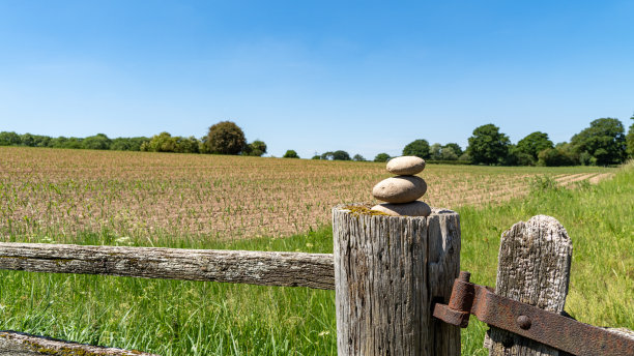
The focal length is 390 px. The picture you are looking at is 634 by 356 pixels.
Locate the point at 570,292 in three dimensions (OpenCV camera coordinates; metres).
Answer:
(3.01, 1.36, 4.59)

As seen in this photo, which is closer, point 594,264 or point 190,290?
point 190,290

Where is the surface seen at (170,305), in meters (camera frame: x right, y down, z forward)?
(-1.24, 1.08, 3.26)

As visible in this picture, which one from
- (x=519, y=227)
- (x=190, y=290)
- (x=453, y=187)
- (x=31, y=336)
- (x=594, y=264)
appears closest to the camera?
(x=519, y=227)

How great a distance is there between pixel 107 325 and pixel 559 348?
2.90 meters

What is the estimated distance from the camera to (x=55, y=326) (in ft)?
10.1

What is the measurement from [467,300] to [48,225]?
879 centimetres

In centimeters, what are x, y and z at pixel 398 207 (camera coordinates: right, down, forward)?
(33, 12, 158)

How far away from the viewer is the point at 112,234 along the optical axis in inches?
225

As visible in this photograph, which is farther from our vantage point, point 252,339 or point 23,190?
point 23,190

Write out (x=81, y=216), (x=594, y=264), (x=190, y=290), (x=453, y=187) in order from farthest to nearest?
(x=453, y=187)
(x=81, y=216)
(x=594, y=264)
(x=190, y=290)

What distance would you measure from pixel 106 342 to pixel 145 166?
32396mm

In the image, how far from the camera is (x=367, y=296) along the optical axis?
145cm

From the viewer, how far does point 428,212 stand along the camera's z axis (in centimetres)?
162

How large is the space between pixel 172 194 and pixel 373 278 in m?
15.8

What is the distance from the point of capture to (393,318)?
1427 millimetres

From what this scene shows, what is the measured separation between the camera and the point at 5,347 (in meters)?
1.89

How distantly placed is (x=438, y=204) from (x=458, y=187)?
8.19 metres

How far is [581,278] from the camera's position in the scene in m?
4.96

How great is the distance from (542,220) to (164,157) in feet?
151

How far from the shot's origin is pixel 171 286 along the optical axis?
12.5ft

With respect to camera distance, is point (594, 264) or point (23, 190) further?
point (23, 190)

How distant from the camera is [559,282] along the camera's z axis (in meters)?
1.18
